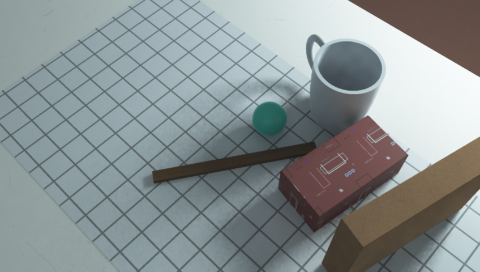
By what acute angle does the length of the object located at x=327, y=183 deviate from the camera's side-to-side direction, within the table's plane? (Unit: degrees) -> 35
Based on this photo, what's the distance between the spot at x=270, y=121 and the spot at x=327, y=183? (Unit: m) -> 0.105
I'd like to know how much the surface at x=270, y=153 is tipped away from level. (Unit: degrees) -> 0
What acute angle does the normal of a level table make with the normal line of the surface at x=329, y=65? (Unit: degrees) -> 87
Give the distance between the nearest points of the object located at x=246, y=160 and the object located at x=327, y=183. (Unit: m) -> 0.011
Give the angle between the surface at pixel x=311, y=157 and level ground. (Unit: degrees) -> 0
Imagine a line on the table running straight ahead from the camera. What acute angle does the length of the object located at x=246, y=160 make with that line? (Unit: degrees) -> 79
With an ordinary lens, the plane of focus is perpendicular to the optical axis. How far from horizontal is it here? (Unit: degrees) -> 32
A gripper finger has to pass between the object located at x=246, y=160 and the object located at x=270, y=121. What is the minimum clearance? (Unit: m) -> 0.016
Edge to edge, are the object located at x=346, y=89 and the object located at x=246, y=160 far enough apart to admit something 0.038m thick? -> nope
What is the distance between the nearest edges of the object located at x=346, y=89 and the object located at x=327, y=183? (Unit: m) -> 0.006
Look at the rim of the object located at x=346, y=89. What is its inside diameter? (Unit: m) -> 0.073
